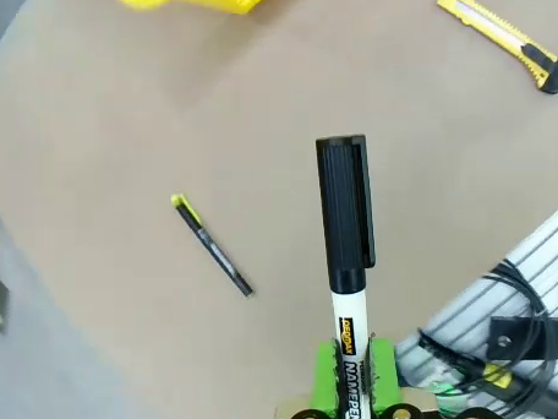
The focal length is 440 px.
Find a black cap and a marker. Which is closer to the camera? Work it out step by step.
Black cap: pixel (344, 180), depth: about 12.7 cm
Marker: pixel (180, 203), depth: about 45.2 cm
Depths: 12.7 < 45.2
Closer to the camera: black cap
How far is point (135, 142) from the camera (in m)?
0.46
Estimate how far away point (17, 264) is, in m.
1.61
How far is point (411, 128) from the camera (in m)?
0.41
